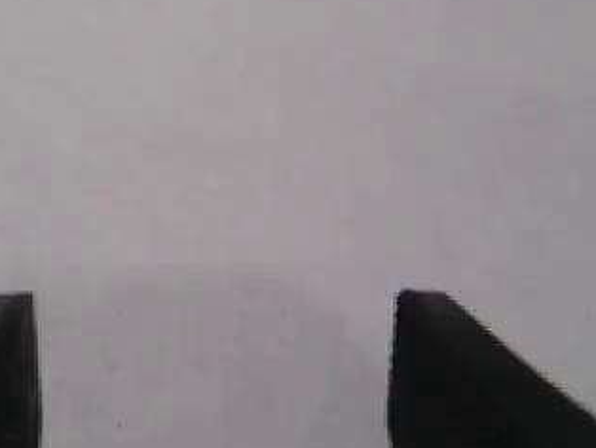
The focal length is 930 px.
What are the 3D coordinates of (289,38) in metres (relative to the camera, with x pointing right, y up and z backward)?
(-0.002, 0.049, -0.247)

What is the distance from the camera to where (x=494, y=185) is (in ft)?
0.775

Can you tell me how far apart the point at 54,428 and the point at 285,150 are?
0.085 meters

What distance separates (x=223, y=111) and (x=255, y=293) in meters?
0.050

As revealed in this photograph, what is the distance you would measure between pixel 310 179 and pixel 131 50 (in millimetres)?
57

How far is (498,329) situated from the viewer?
0.216m

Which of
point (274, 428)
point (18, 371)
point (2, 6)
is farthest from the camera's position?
point (2, 6)

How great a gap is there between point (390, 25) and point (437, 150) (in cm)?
4.1

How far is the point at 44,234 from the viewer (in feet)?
0.669

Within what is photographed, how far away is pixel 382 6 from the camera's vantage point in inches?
10.22

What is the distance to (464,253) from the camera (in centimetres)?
22.4

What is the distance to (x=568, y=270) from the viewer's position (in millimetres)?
228

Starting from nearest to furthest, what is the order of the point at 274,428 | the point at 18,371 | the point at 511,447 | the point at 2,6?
the point at 511,447
the point at 18,371
the point at 274,428
the point at 2,6

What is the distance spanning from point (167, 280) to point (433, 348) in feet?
0.358

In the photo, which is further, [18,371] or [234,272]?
[234,272]

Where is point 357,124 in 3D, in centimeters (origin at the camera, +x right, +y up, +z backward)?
(1.5, 2.5, -23.7)

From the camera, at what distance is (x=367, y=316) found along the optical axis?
0.692 feet

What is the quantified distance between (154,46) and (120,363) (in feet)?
0.281

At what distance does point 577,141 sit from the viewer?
0.249 meters

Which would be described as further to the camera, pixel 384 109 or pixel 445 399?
pixel 384 109

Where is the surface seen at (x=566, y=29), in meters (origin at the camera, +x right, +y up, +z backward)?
(0.075, 0.055, -0.269)

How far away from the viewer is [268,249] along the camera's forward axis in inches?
8.42

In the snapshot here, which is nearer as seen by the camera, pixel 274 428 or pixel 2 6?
pixel 274 428
